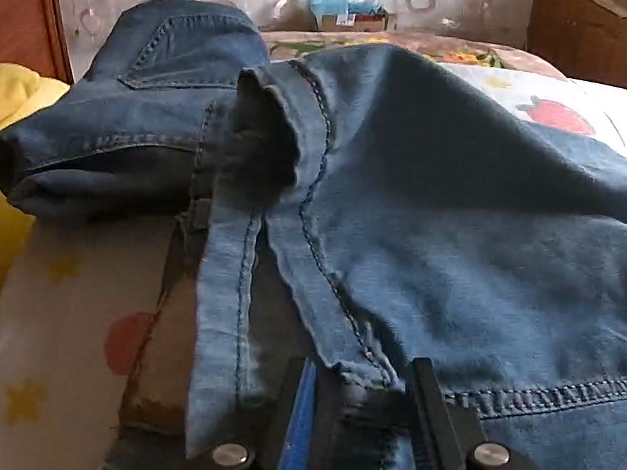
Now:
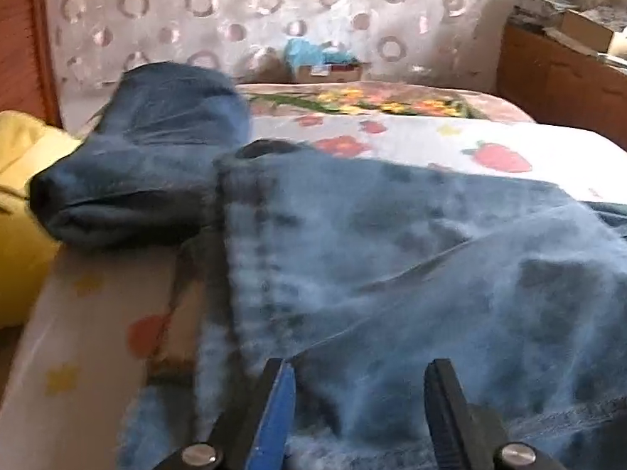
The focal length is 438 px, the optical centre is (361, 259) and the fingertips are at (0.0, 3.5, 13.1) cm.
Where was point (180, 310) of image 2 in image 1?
[163, 316]
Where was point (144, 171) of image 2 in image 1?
[130, 123]
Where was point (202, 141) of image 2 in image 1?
[207, 84]
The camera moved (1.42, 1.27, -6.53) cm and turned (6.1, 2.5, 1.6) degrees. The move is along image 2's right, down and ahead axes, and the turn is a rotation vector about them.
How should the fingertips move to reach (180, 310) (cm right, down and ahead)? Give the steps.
In image 1: (163, 316)
Lens distortion: large, but it mostly cancels out here
With the camera's turn undone = (163, 316) rotated by (-6.1, -2.5, -1.6) degrees = (137, 372)
Disparity in y = 372 - 310 = 62 px
Pixels from centre = 372 - 259 = 113 px
Depth = (focal length * move down - pixels from centre * move ahead) / disparity = (438 * 1.27 - 113 * (-6.53)) / 62 = (556.26 - (-737.89)) / 62 = 1294.15 / 62 = 20.9 cm
Right of the camera ~ -9.2 cm
Down from the camera ~ 2.6 cm
From the fingertips = (right, down, depth) - fingertips = (-9.2, 2.6, 20.9) - (0.0, 3.5, 13.1) = (-9.2, -0.9, 7.8) cm
Between the fingers? no
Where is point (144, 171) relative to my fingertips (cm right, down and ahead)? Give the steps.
In image 1: (130, 123)
Lens distortion: too large to triangulate
Estimated depth ~ 27.0 cm
Right of the camera ~ -14.9 cm
Down from the camera ~ -6.1 cm
From the fingertips = (right, down, depth) - fingertips = (-14.9, -6.1, 27.0) - (0.0, 3.5, 13.1) = (-14.9, -9.6, 13.9) cm
Between the fingers? no
